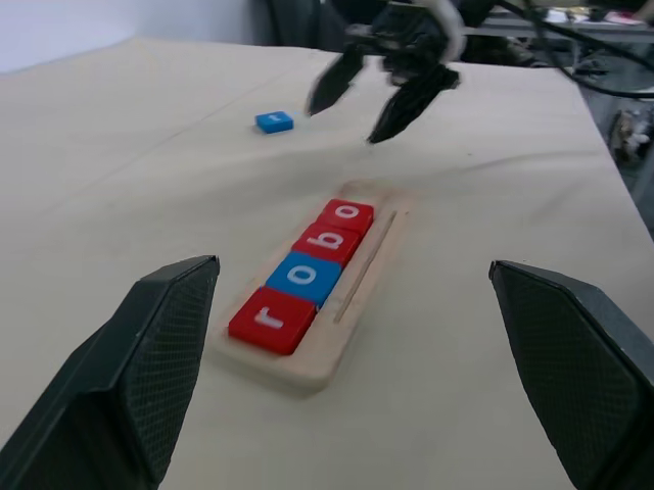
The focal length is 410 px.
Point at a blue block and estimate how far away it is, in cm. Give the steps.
Pixel: (274, 121)
Edges: (256, 125), (293, 119)
Apparent size = √((293 − 256)² + (125 − 119)²) = 37 px
Real size ≈ 4.0 cm
Depth = focal length × real size / apparent size = 410 × 4.0 / 37 = 44.3 cm
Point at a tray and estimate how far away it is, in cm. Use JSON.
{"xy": [308, 361], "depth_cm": 17.6}
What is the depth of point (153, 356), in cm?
6.5
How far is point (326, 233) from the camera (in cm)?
24.2
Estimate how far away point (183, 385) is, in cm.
7.7
